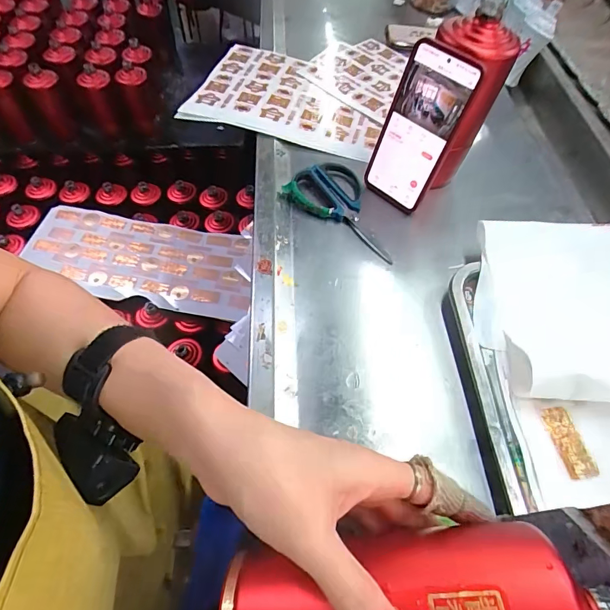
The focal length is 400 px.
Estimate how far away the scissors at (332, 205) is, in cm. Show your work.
Edge pixels: (279, 191), (392, 262)
Real span parallel to the image plane ≈ 16.0 cm
Span in the image = sqrt((392 - 279)^2 + (262 - 191)^2) = 133 px
Distance from the camera = focal length * real span / span in the image = 400 * 16.0 / 133 = 48.1 cm
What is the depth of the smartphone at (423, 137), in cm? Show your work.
Edge pixels: (453, 49), (385, 199)
Real span parallel to the image plane ≈ 18.4 cm
Span in the image = sqrt((453 - 385)^2 + (199 - 49)^2) = 165 px
Distance from the camera = focal length * real span / span in the image = 400 * 18.4 / 165 = 44.6 cm
